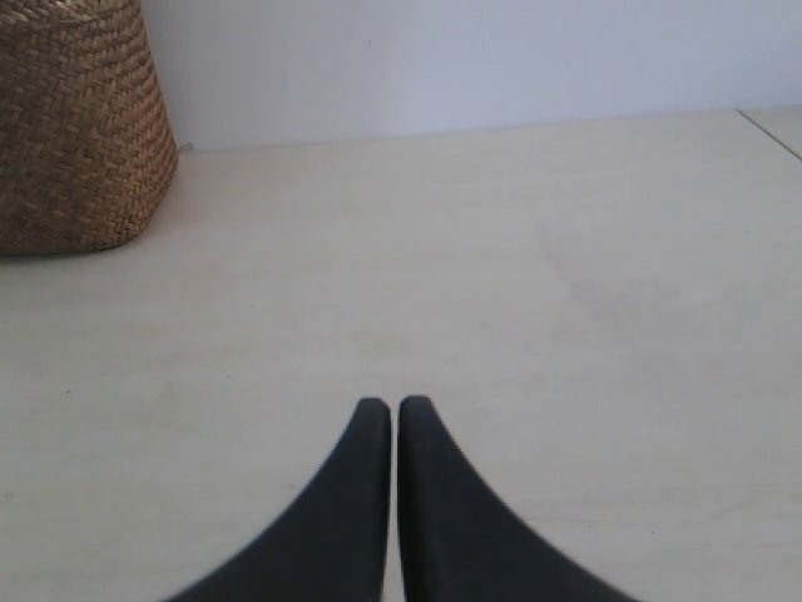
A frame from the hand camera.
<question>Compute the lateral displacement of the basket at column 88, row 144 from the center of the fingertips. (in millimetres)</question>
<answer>227 millimetres left</answer>
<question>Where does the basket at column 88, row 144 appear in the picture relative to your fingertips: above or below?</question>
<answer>above</answer>
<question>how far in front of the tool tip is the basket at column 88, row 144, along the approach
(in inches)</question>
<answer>14.6 inches</answer>
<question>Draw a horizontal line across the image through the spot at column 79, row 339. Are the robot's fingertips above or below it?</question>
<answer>below</answer>
